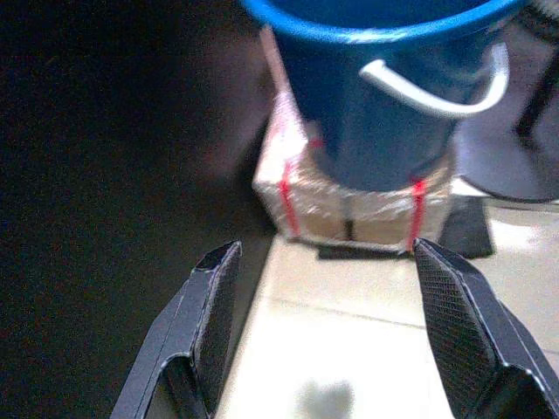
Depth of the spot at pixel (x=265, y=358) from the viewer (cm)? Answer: 72.5 centimeters.
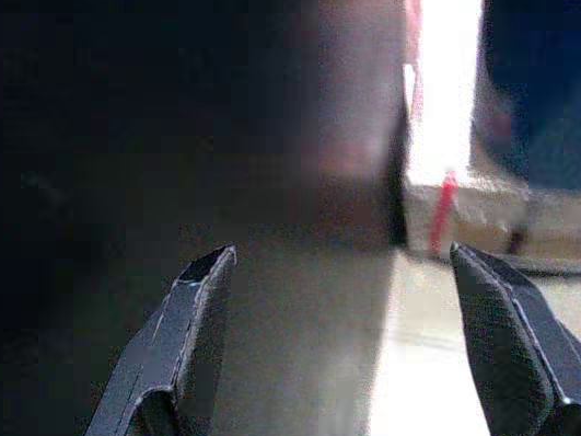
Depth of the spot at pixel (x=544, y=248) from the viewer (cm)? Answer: 64.5 centimeters.
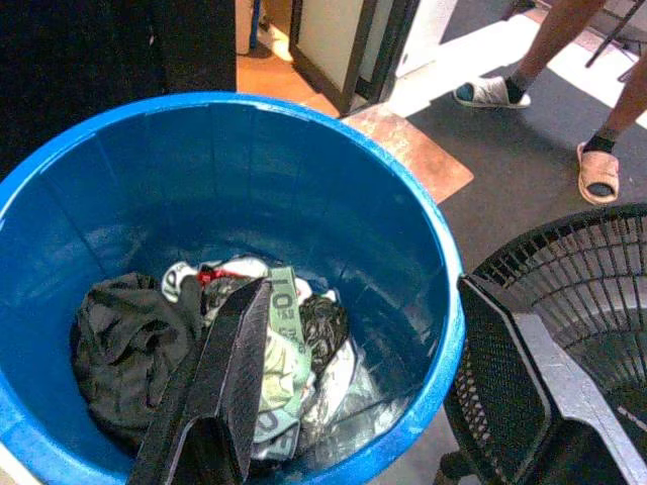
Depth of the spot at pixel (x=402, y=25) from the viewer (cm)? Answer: 107.6 centimeters.
